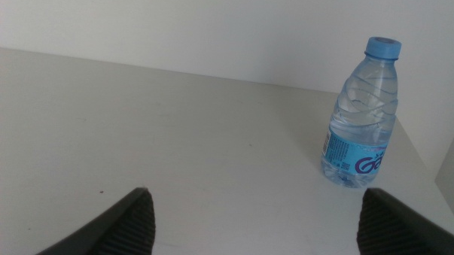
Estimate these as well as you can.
The gripper needs to line up with the bottle at pixel 364,116; what side-to-side move does that take?
A: right 118 mm B: left 118 mm
A: right 118 mm
